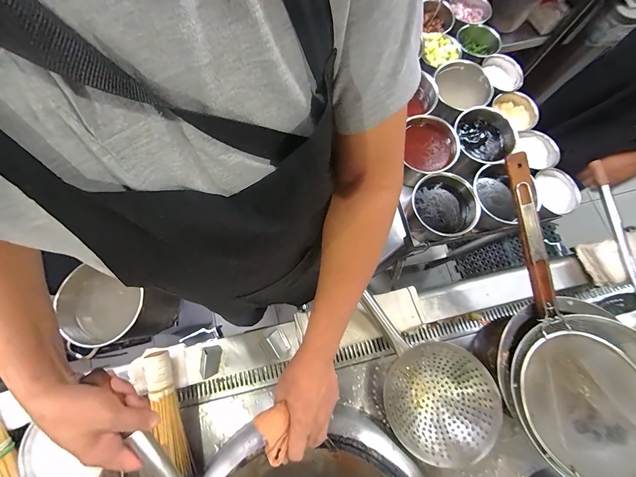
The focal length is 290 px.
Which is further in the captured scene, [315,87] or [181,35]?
[315,87]

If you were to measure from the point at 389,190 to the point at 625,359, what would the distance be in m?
0.60

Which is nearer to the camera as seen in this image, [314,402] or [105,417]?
[105,417]

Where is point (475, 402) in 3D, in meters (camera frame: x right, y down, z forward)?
(0.337, 0.351, 0.629)

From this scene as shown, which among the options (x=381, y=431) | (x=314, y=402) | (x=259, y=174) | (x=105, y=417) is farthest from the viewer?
(x=381, y=431)

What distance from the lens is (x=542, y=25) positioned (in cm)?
112.5

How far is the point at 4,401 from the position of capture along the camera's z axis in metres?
0.63

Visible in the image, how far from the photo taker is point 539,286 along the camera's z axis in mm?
566

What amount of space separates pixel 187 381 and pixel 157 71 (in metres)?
0.67

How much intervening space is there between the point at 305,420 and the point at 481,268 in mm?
1336

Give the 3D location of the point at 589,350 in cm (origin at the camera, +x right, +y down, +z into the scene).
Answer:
(52.1, 21.5, 56.5)

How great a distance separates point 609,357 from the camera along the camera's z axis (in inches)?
21.74

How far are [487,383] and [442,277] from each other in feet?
2.85

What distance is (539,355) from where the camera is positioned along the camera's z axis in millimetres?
580

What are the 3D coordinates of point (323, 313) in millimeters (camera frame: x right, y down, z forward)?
(7, 98, 380)

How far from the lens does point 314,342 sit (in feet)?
1.27

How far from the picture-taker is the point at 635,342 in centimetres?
55.5

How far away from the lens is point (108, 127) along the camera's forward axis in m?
0.16

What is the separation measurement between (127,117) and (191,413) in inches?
28.86

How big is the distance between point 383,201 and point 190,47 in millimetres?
234

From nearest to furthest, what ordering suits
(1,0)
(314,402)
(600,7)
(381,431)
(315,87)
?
(1,0)
(315,87)
(314,402)
(381,431)
(600,7)

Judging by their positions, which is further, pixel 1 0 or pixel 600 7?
pixel 600 7

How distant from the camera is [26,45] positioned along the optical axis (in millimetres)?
117
